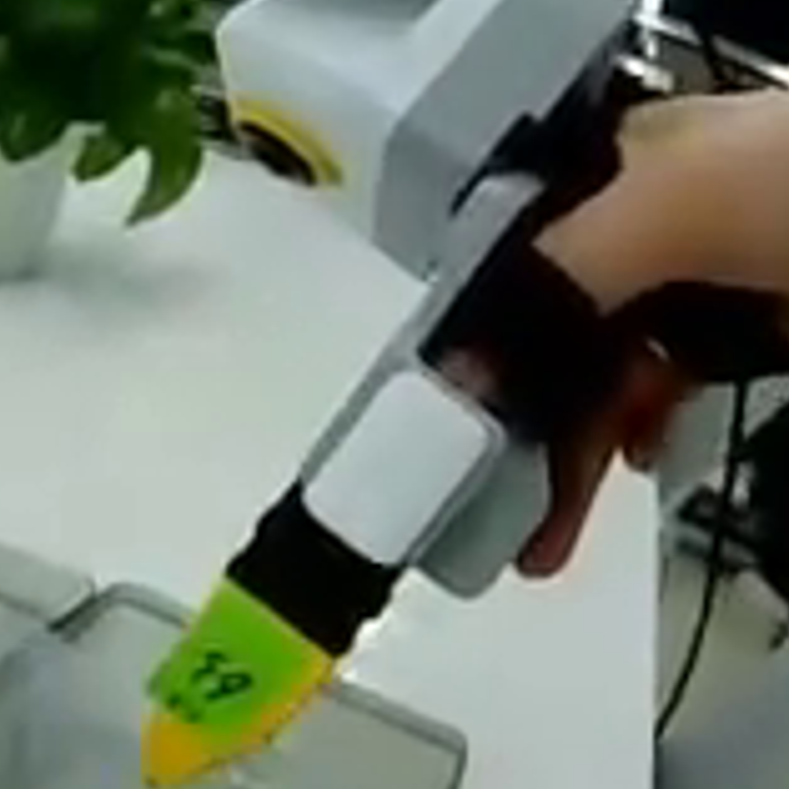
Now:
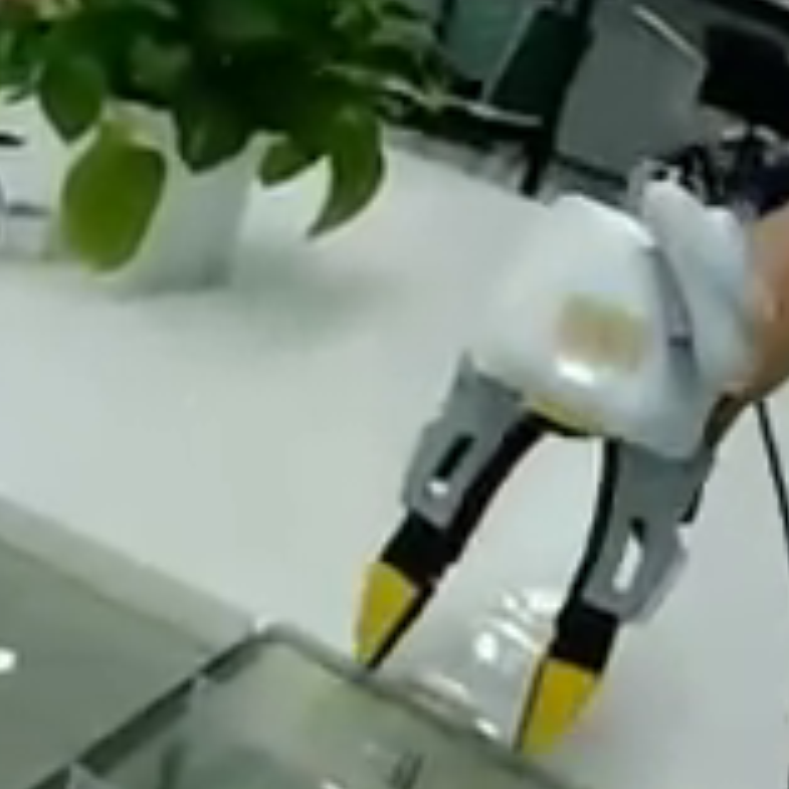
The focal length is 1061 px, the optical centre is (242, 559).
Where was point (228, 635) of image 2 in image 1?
[68, 598]
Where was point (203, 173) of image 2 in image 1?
[22, 162]
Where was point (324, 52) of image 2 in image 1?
[142, 39]
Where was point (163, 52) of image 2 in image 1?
out of view
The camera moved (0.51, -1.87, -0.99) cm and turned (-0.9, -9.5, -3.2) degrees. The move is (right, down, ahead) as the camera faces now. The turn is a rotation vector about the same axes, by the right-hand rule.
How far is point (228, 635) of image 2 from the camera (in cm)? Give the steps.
In image 1: (68, 598)
Lens distortion: small
With the camera's turn undone = (68, 598) rotated by (0.9, 9.5, 3.2) degrees = (244, 576)
Disparity in y = 576 - 635 = -59 px
Pixels from centre = 576 - 559 = 17 px
Depth = (focal length · move down - pixels from centre · move ahead) / disparity = (1061 · (-1.87) - 17 · (-0.99)) / (-59) = (-1984.07 - (-16.83)) / (-59) = -1967.24 / (-59) = 33.3 cm
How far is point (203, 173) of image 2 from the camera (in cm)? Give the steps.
In image 1: (22, 162)
Lens distortion: too large to triangulate
Depth by eye ≈ 69.4 cm
